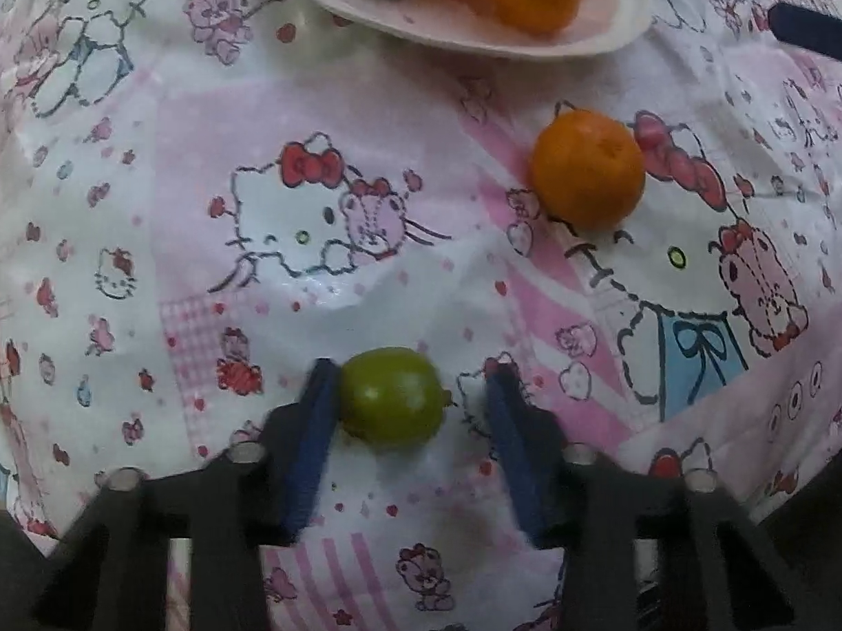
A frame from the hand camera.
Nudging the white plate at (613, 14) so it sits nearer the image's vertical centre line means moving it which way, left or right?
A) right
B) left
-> B
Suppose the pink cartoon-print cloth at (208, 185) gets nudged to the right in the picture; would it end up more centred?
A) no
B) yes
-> B
